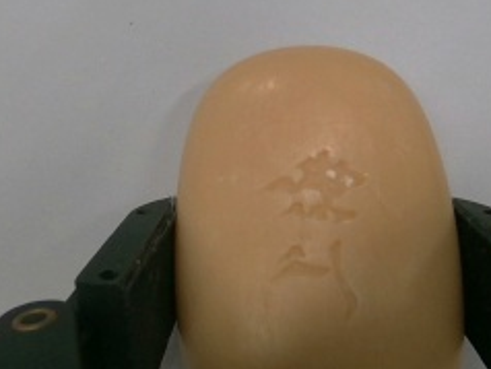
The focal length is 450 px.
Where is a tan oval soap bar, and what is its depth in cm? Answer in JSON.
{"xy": [320, 281], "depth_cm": 7.3}
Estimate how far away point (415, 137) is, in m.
0.085
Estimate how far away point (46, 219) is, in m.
0.111
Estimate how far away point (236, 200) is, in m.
0.078
